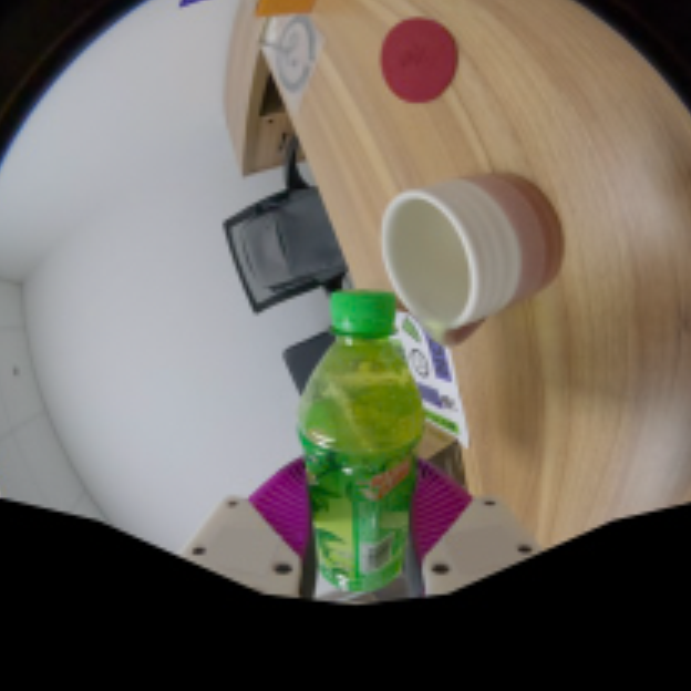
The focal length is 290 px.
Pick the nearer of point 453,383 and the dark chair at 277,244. point 453,383
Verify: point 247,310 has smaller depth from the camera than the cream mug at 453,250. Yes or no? No.
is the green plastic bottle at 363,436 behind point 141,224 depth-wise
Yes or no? No.
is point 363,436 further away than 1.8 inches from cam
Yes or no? Yes.
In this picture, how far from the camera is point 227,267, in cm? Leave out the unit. 135.4
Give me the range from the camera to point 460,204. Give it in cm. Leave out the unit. 10.5
